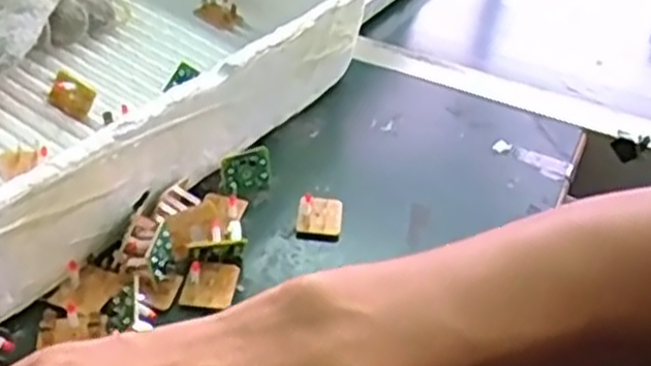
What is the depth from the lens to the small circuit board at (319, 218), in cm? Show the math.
Edge pixels: (297, 212), (342, 218)
Actual size across the line of sight ≈ 2.6 cm
Size in the image = √((342 − 297)² + (218 − 212)²) = 45 px
Focal length ≈ 790 px
Depth = focal length × actual size ÷ size in the image = 790 × 2.6 ÷ 45 = 45.6 cm
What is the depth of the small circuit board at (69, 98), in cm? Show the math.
Edge pixels: (52, 83), (92, 106)
Actual size across the line of sight ≈ 2.6 cm
Size in the image = √((92 − 52)² + (106 − 83)²) = 46 px
Depth = focal length × actual size ÷ size in the image = 790 × 2.6 ÷ 46 = 44.7 cm
